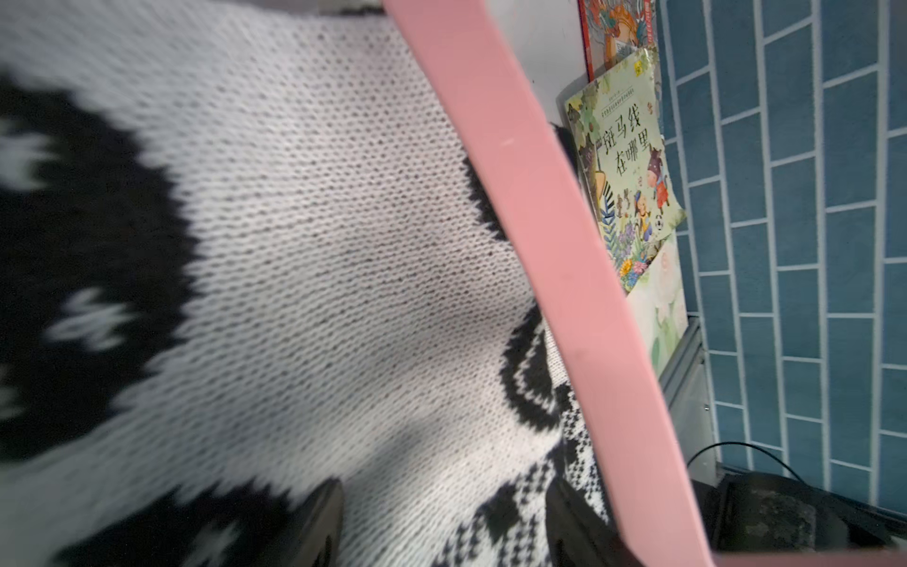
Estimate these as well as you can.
L/R offset to the picture book at 612,115:
right: 15.7 centimetres
distance camera to the picture book at 612,115:
29.4 centimetres
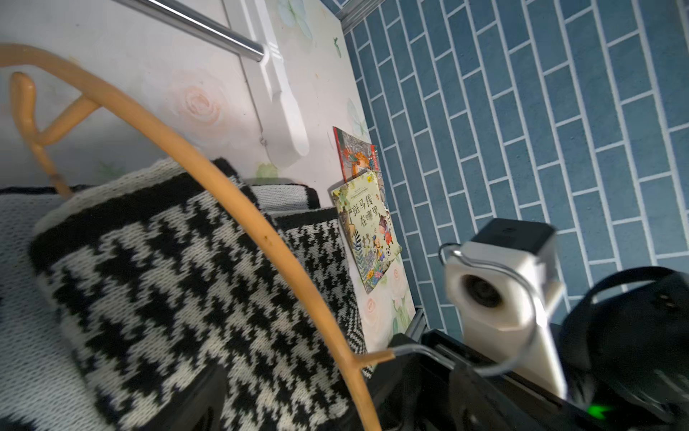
L/R offset to the picture book at 364,216:
right: 5.3 centimetres
distance camera to the picture book at 364,216:
46.4 centimetres
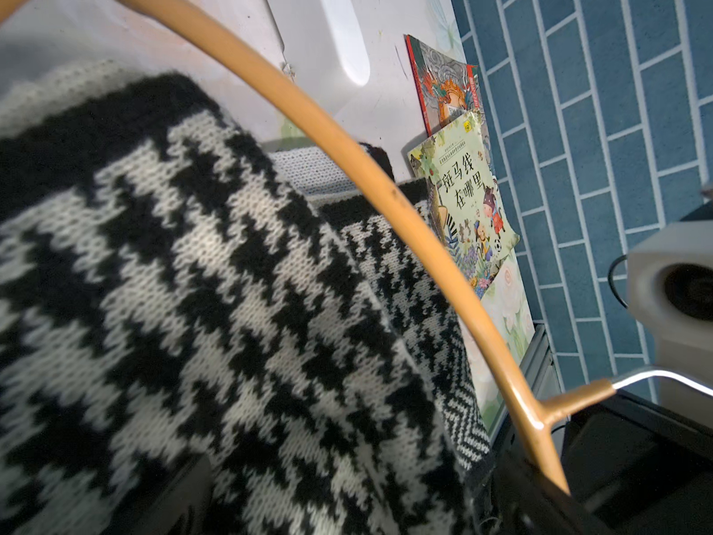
L/R offset to the picture book at 473,231:
right: 15.2 centimetres
distance camera to the picture book at 473,231:
37.6 centimetres
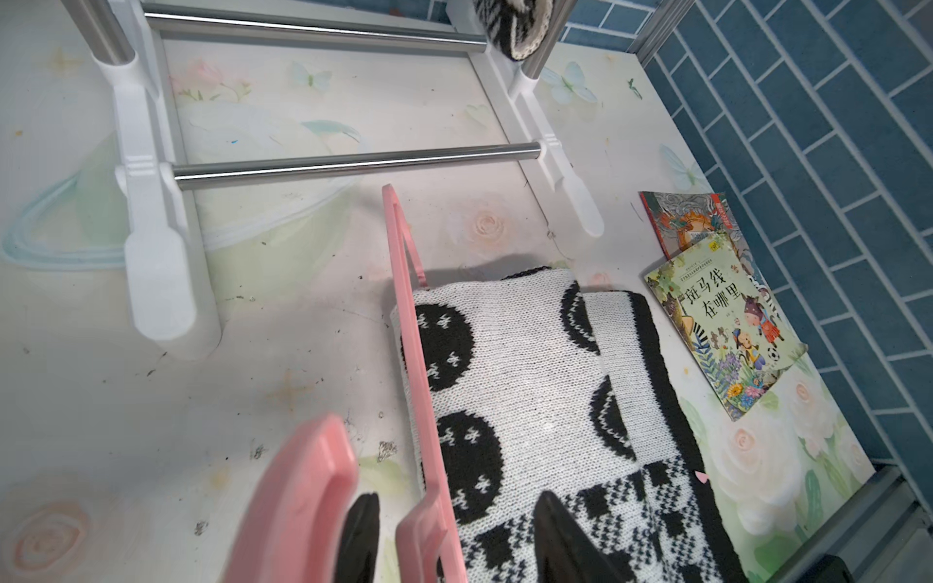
L/R offset to the organizer at 176,306:
left: 17.0 centimetres
distance camera to the organizer at 176,306:
19.9 centimetres
